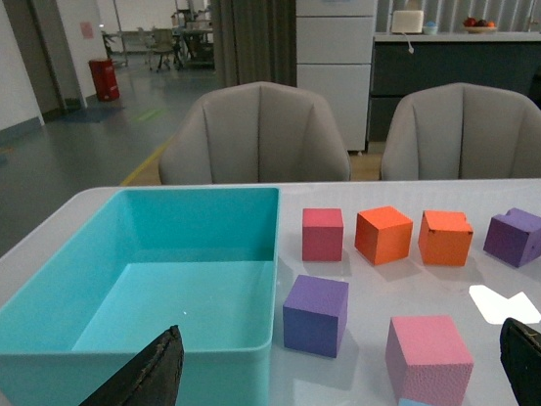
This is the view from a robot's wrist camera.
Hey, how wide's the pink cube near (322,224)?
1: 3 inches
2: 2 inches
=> 2
